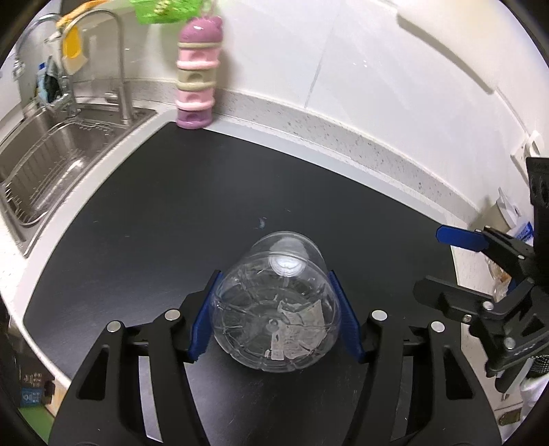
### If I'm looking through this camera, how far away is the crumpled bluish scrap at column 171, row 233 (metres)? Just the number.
no crumpled bluish scrap visible

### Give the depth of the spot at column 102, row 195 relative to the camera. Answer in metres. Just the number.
0.231

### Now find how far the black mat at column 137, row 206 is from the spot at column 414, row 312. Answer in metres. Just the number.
0.408

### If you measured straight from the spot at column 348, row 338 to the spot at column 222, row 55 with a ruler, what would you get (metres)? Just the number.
0.460

